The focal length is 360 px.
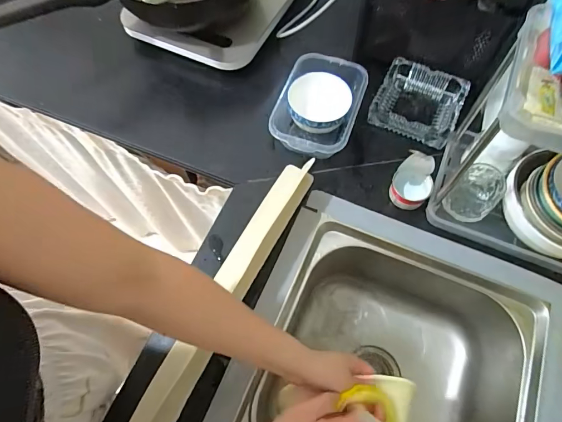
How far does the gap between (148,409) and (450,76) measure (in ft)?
2.391

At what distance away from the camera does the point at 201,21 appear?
0.702 metres

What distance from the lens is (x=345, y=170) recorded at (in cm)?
63.7

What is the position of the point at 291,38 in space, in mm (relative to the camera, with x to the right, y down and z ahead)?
(21, -341, 724)

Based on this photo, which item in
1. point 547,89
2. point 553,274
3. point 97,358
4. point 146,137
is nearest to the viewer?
point 547,89

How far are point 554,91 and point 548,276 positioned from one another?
28.8 cm

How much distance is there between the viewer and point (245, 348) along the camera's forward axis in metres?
0.402

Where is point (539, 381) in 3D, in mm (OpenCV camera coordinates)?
(364, 239, 483)

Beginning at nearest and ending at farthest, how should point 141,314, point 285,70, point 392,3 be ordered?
point 141,314 → point 392,3 → point 285,70

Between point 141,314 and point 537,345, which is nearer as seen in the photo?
point 141,314

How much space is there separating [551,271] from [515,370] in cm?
17.2

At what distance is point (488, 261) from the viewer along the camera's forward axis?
54.8cm

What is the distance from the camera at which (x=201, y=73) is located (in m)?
0.750

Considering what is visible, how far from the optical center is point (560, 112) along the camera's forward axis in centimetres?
38.0

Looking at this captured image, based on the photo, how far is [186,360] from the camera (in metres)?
0.492

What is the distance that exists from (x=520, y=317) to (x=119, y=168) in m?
0.865

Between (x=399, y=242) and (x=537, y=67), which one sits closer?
(x=537, y=67)

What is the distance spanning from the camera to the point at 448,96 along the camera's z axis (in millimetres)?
679

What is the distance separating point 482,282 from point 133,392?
1.783 ft

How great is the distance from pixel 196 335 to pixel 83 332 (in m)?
0.185

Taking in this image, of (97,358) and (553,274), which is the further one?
(553,274)

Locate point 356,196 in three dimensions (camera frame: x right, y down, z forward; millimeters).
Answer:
(130, -24, 611)

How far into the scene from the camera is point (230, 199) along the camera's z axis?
622 millimetres
